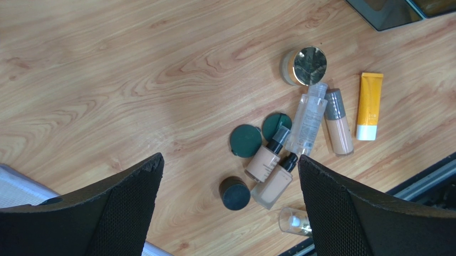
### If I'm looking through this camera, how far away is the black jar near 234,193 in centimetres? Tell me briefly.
The depth of the black jar near 234,193 is 35.5 centimeters.

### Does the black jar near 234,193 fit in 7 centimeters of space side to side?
yep

